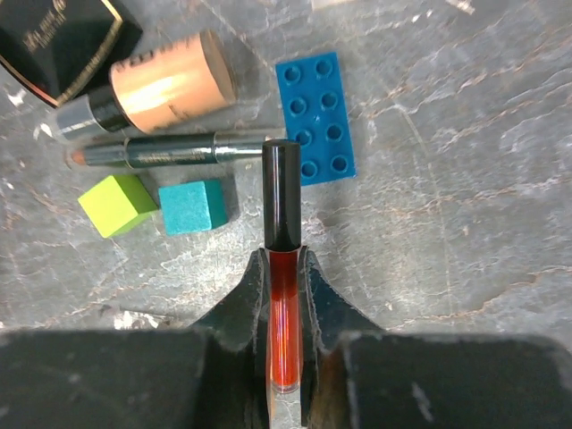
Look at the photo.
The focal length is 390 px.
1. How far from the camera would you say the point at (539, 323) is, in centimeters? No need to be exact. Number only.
20
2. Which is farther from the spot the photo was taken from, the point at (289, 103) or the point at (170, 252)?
point at (170, 252)
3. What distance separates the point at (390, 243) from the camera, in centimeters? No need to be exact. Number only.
21
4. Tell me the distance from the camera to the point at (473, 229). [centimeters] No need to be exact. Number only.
20
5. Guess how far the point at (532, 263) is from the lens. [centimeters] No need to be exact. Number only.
20
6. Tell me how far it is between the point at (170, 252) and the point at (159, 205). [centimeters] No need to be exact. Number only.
3
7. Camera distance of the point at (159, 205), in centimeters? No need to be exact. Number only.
22
